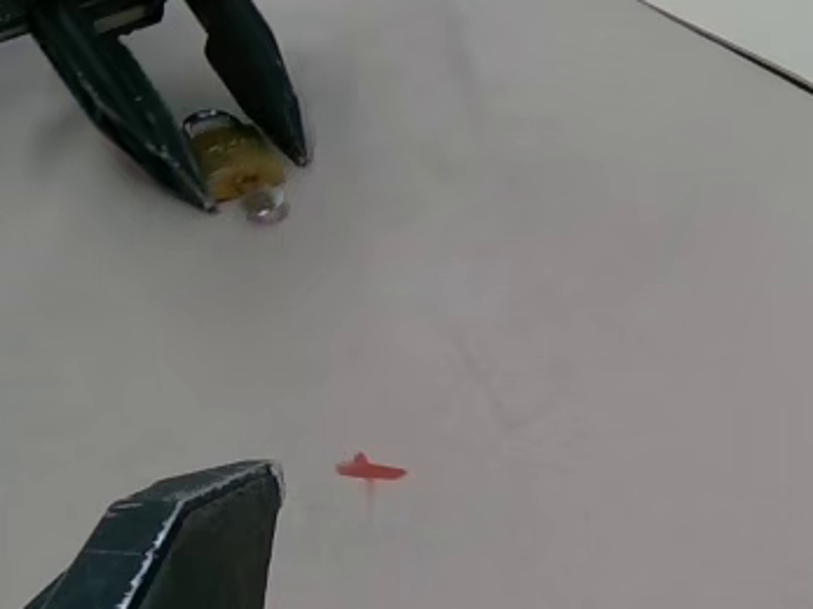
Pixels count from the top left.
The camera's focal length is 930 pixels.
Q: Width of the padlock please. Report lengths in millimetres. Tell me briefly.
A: Around 25 millimetres, I'd say.
